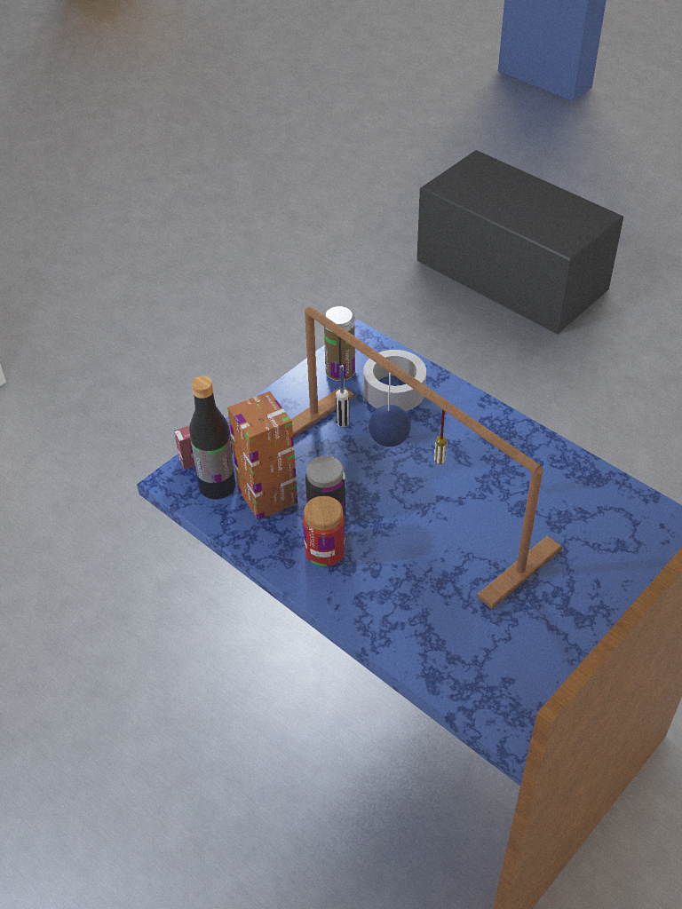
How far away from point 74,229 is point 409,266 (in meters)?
1.030

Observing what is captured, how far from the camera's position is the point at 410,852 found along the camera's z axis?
203.9cm

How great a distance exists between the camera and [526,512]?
156.4 cm

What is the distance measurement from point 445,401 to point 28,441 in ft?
4.923

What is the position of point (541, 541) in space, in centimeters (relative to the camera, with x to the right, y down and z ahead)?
(30.8, 13.4, 170.2)

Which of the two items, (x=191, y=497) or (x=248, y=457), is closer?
(x=248, y=457)

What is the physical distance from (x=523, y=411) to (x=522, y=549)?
4.015ft

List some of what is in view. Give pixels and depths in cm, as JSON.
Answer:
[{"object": "bottle", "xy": [210, 443], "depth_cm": 169.0}, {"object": "box", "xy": [264, 454], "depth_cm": 165.8}]

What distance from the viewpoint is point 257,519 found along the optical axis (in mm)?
1755

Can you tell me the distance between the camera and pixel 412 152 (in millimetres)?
3616

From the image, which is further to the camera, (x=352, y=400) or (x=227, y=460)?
(x=352, y=400)

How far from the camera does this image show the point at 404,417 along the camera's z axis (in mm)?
1715

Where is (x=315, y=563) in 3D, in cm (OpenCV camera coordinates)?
(-3.9, 16.6, 168.5)

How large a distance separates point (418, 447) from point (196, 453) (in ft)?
1.248

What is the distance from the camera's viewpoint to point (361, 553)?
1708 mm

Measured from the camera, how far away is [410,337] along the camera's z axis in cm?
300.1

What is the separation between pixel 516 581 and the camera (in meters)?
1.652

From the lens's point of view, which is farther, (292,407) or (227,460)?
(292,407)
